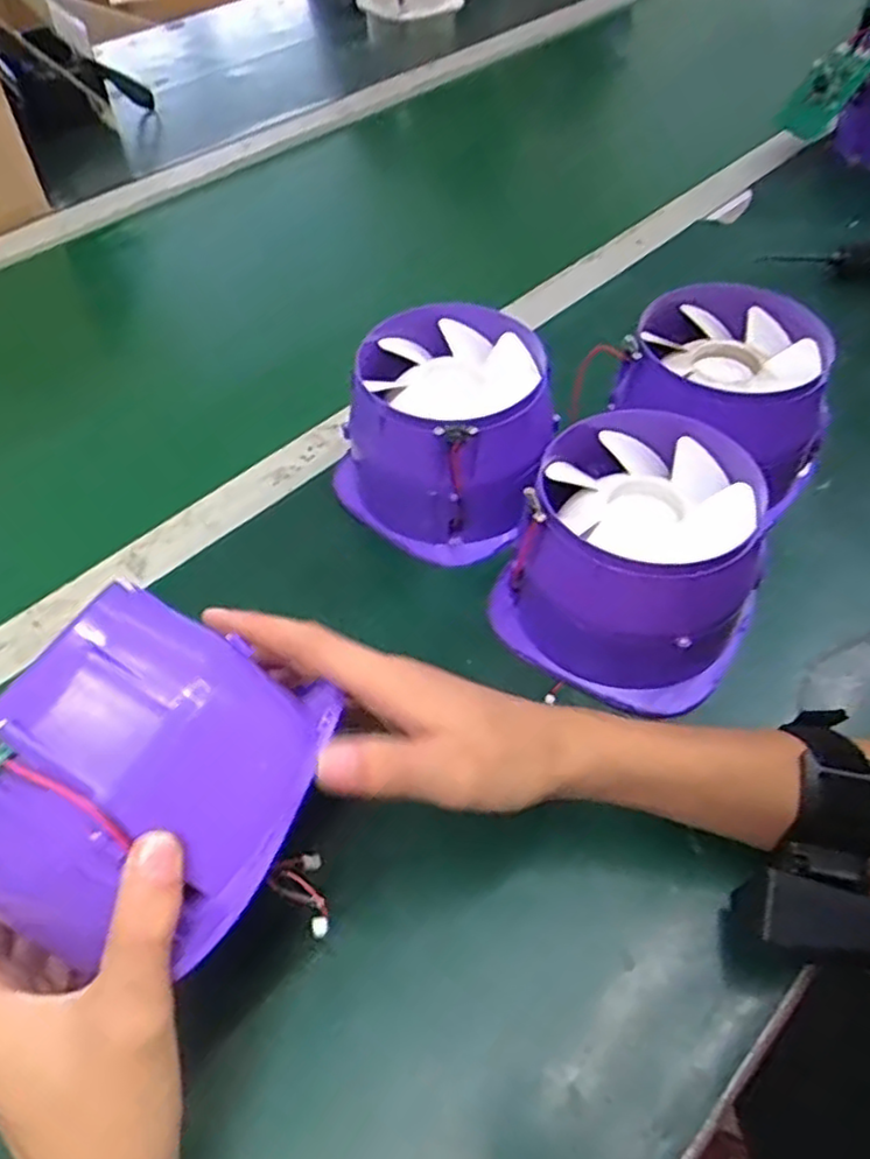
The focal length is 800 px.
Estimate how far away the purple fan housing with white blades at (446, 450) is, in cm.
51.4
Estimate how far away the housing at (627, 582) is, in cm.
44.0
